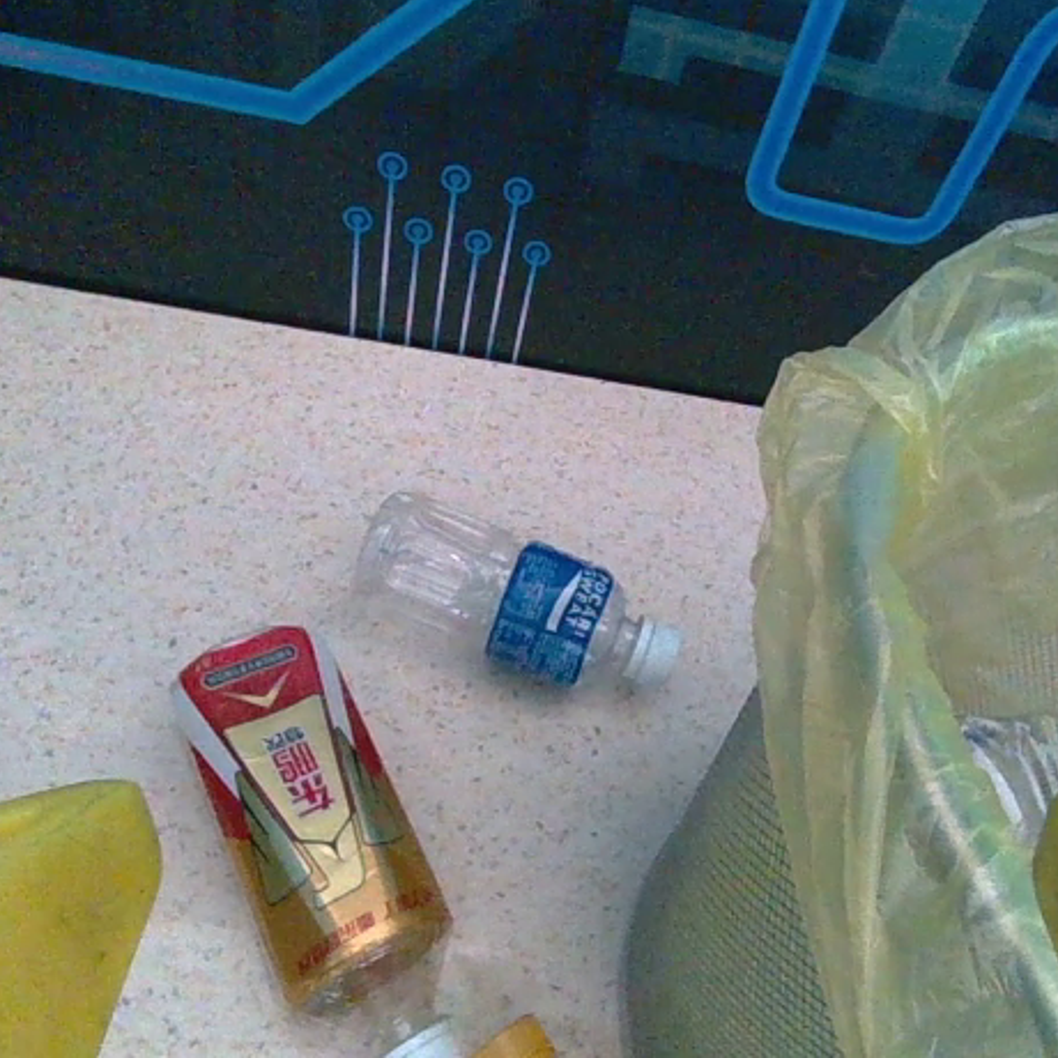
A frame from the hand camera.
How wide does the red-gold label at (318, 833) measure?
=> I'd put it at 6.2cm.
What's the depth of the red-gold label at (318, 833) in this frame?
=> It's 32.6cm away.
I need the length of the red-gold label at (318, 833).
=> Around 14.0cm, longest side.
